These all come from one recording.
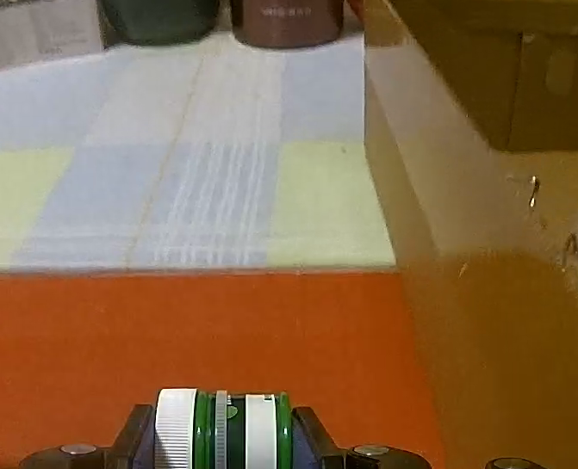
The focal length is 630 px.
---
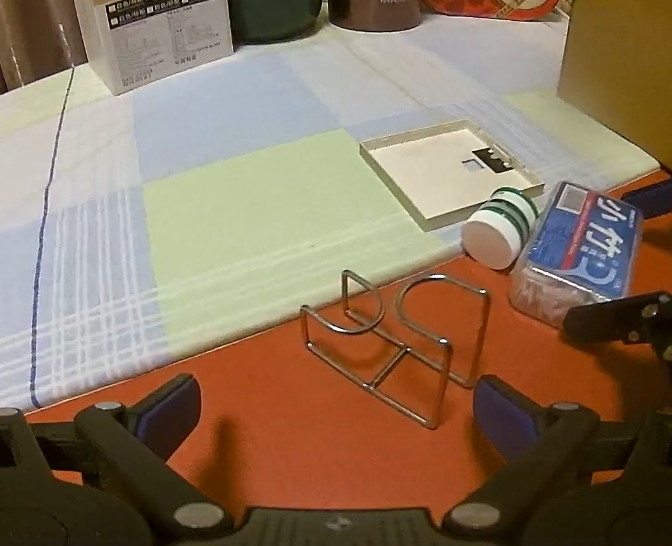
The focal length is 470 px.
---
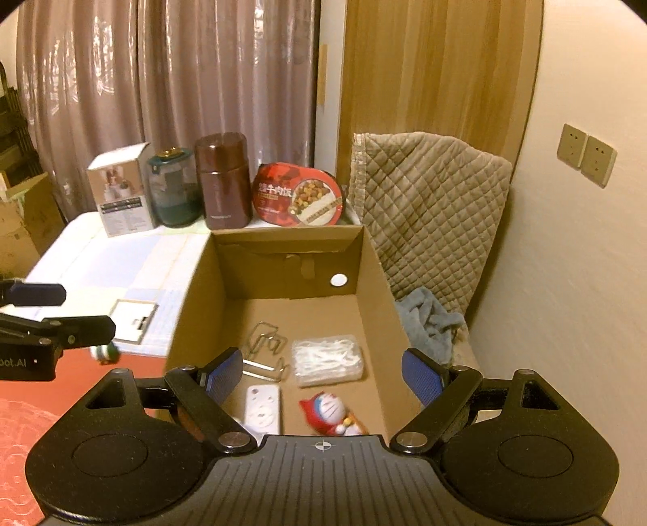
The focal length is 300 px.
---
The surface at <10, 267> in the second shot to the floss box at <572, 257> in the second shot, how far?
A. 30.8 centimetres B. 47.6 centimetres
A
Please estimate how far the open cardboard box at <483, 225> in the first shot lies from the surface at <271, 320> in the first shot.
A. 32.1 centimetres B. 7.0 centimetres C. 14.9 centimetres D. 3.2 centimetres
C
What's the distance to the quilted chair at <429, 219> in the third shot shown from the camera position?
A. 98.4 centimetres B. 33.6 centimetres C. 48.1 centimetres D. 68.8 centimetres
D
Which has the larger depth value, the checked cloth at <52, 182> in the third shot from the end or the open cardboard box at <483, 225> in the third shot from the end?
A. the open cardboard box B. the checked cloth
B
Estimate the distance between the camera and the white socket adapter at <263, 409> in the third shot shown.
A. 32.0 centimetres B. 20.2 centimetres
A
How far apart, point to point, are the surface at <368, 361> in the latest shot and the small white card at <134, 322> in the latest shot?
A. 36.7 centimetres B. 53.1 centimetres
A
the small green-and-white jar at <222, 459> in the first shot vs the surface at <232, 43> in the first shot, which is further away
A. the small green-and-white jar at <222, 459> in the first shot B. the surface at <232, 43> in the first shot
B
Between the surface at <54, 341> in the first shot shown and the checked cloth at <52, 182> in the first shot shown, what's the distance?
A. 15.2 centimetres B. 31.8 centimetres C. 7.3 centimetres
A
